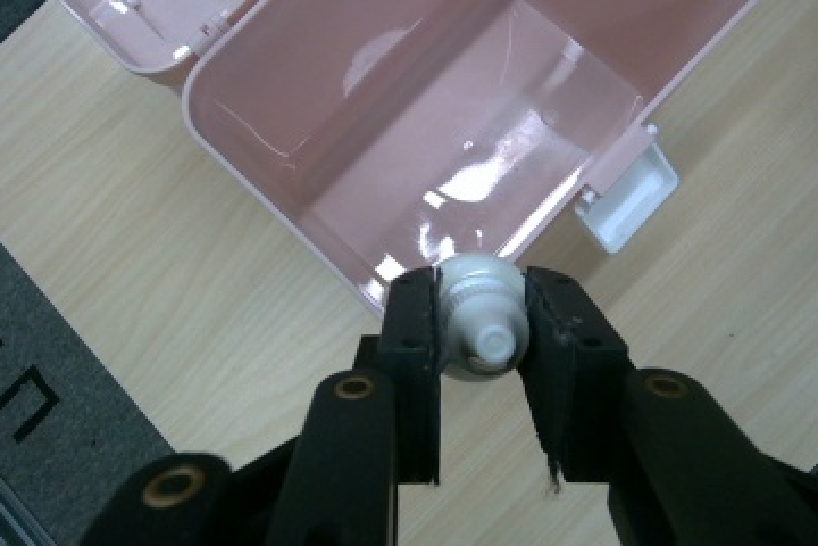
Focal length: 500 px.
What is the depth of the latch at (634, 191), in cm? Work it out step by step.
Real span ≈ 4.5 cm
Edges: (589, 228), (669, 164)
Span in the image = √((669 − 589)² + (228 − 164)²) = 102 px
Depth = focal length × real span / span in the image = 500 × 4.5 / 102 = 22.1 cm
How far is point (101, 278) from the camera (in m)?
0.335
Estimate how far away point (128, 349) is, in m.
0.327
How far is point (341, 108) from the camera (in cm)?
31.2
